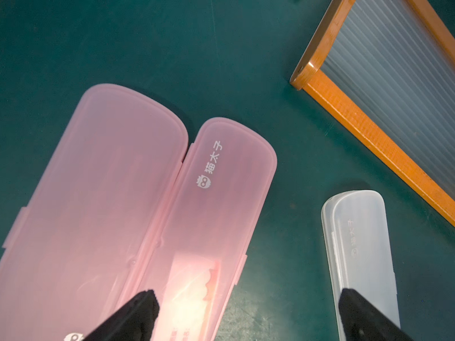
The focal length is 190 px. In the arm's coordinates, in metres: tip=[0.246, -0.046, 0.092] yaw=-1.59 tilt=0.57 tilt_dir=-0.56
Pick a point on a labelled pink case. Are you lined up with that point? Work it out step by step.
Labelled pink case: pixel (131, 220)
Going straight down, the gripper lands at: (222, 251)
Error right in the picture: about -0.069 m
Error up in the picture: about 0.026 m
Picture right, in the arm's axes = (cos(yaw), sin(yaw)) = (cos(-1.59), sin(-1.59)) = (-0.019, -1.000)
Picture up, in the arm's axes = (-sin(yaw), cos(yaw)) = (1.000, -0.019)
Move = error right * picture right + error up * picture up = -0.069 * (-0.019, -1.000) + 0.026 * (1.000, -0.019) = (0.027, 0.069) m
Goal = tip + move = (0.246, -0.046) + (0.027, 0.069) = (0.273, 0.023) m
Distance to move = sqrt(0.027^2 + 0.069^2) = 0.074 m
Lined up (within 0.02 m)? 0.074 >= 0.02, so no
